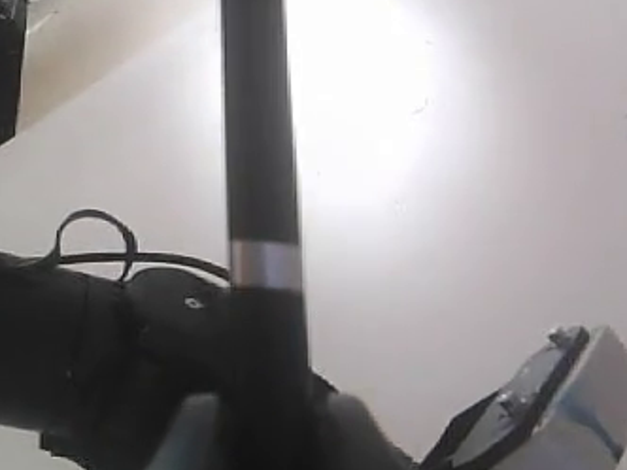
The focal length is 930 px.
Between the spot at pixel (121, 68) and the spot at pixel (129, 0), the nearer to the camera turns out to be the spot at pixel (121, 68).
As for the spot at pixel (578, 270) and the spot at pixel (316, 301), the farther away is the spot at pixel (316, 301).
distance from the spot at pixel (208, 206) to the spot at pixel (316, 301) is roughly 6.8 inches
